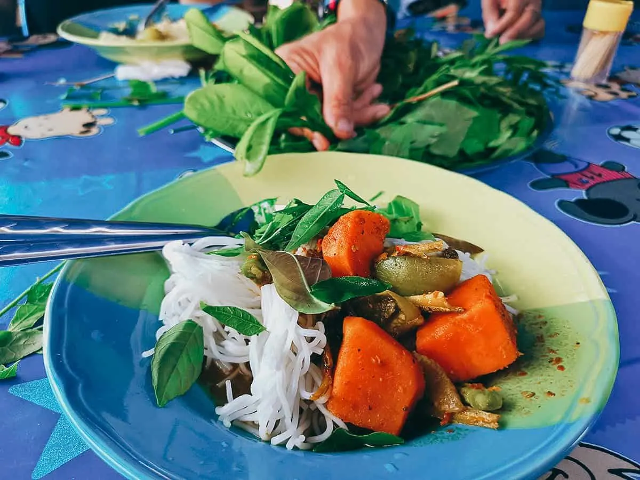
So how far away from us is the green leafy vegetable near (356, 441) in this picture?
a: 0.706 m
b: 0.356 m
b
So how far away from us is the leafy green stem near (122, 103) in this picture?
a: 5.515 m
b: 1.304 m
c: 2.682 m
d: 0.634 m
d
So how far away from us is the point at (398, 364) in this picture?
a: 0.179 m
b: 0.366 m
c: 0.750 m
b
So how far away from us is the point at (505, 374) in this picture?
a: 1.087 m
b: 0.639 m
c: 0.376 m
c
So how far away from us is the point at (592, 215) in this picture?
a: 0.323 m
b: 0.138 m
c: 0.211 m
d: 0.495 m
d
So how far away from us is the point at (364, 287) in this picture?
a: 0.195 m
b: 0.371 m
b
